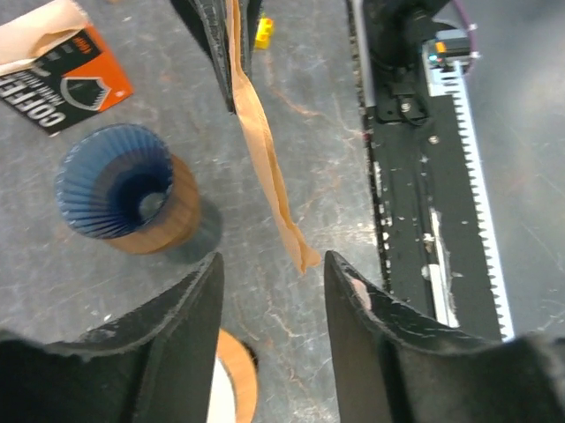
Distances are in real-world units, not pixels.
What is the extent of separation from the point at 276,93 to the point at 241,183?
0.444 ft

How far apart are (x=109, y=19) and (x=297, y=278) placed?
1.581 ft

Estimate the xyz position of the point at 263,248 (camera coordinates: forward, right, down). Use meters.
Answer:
(0.466, -0.023, 0.045)

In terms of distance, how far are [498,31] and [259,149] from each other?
1.727ft

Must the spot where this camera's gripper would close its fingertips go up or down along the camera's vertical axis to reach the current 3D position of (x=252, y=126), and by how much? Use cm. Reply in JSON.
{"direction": "up", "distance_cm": 5.1}

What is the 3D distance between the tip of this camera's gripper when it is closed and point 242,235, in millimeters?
326

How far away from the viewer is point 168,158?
0.972 ft

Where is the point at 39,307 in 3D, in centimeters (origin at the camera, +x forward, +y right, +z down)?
(46.5, -30.2, 12.0)

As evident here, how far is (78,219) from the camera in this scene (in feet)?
0.96

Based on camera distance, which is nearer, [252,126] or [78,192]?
[252,126]

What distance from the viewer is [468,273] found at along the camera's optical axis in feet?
1.44

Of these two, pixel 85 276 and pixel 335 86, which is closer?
pixel 85 276

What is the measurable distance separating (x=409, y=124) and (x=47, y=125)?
47.7 centimetres

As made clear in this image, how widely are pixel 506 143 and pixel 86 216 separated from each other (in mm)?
476

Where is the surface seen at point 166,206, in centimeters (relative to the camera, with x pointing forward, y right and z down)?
(31.2, -9.5, -0.4)

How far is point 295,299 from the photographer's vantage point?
44.7cm

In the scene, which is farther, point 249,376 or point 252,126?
point 249,376

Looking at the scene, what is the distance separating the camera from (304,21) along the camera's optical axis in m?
0.55

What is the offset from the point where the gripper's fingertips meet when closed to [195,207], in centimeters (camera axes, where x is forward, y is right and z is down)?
(19.4, -7.4, -2.3)

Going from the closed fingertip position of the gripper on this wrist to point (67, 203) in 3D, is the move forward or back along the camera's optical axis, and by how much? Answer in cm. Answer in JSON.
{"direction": "forward", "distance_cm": 14.7}

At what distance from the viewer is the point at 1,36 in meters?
0.42

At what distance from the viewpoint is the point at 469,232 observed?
44.9 cm

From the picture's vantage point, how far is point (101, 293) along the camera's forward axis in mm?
465

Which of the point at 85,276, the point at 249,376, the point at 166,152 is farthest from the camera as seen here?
the point at 85,276

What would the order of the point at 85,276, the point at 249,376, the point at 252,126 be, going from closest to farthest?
1. the point at 252,126
2. the point at 249,376
3. the point at 85,276

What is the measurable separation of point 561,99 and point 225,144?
0.43m

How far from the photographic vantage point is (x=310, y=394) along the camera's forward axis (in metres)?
0.42
